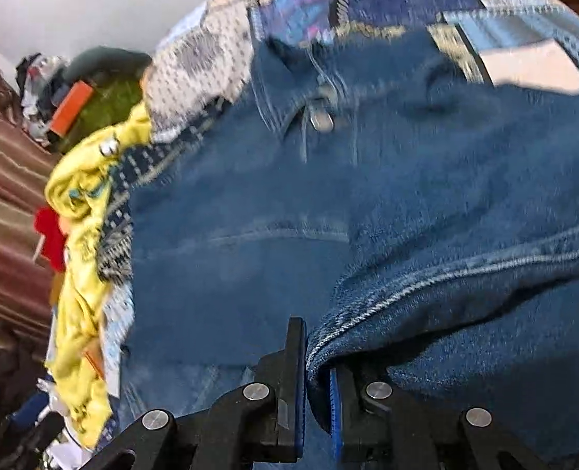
[request] Under 0.2 m from the camera, the spot at (x=210, y=175)? Format: JSON
[reply] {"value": false}
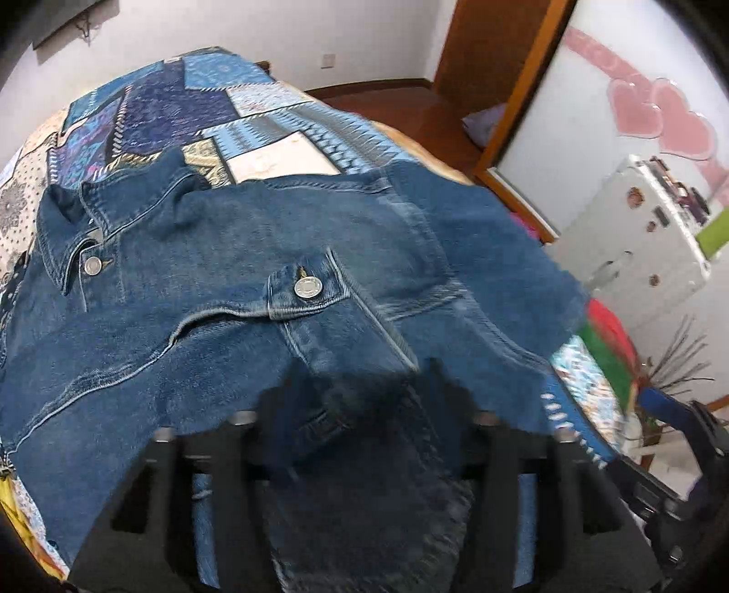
[request] Under 0.1 m from the camera, the spot at (x=214, y=202)? Format: JSON
[reply] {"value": false}
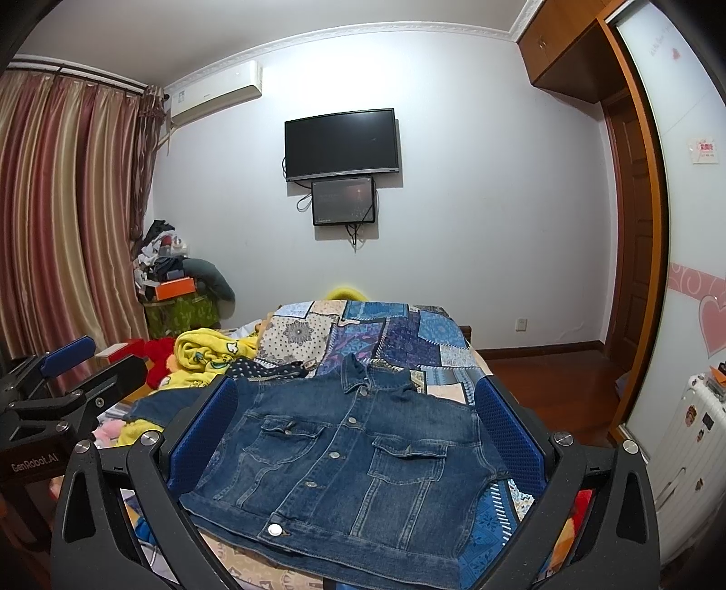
[request] Under 0.9 m from the camera, the spot at (x=290, y=258)? Format: JSON
[reply] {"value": false}
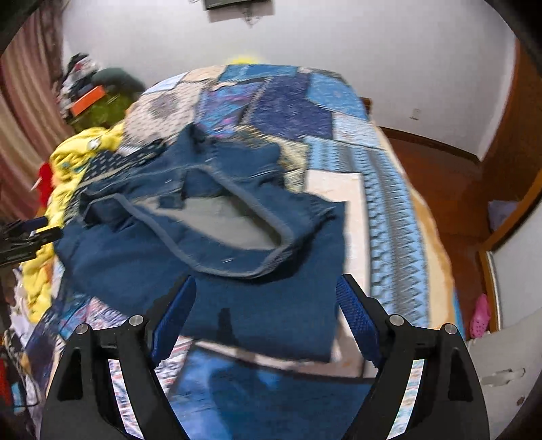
[request] Under 0.5 m from the camera, the spot at (x=201, y=62)? Format: JSON
[reply] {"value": false}
